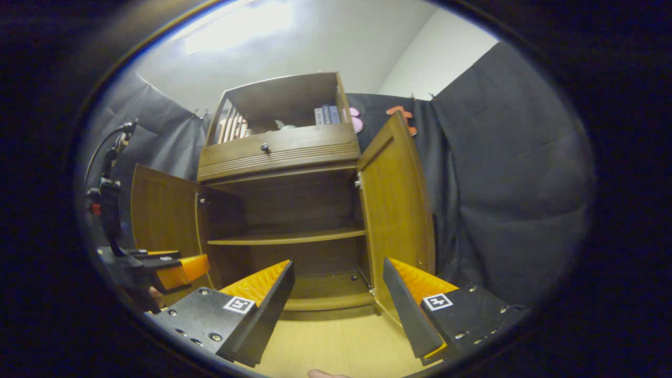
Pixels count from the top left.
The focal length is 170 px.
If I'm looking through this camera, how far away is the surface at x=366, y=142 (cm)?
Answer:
Roughly 97.5 centimetres.
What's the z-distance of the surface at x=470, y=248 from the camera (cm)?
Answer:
That's 80.5 centimetres.
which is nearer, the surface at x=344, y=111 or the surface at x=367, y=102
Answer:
The surface at x=344, y=111 is nearer the lens.
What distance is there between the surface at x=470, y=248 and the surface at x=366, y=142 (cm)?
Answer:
Looks like 106.4 centimetres.
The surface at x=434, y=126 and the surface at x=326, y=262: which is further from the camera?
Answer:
The surface at x=434, y=126, I'd say.
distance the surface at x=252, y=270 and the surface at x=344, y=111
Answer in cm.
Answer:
Straight line: 97.6 centimetres.
